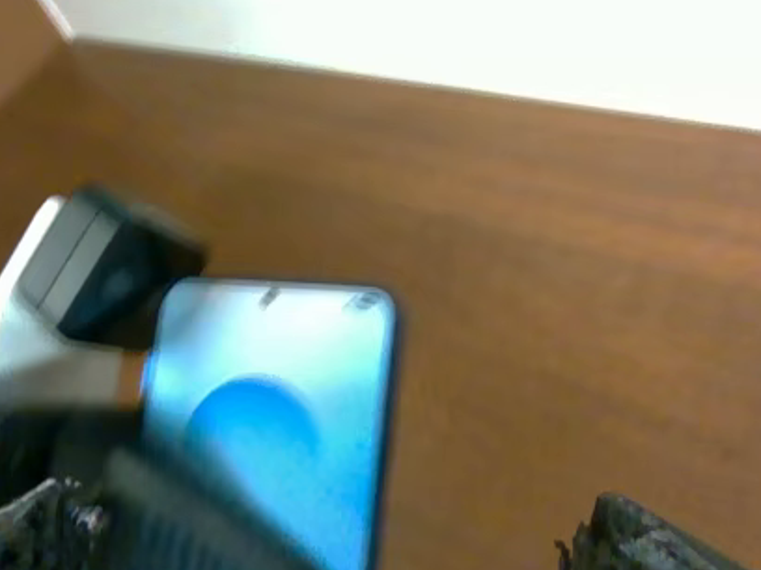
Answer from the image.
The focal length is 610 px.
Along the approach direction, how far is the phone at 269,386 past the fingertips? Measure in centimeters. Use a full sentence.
In the pointing direction, the distance still to close between the jaws and the phone at 269,386 is 7 centimeters.
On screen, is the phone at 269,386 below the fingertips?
No.
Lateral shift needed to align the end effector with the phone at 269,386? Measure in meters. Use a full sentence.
The lateral move that lines the hand up with the phone at 269,386 is 0.02 meters left.
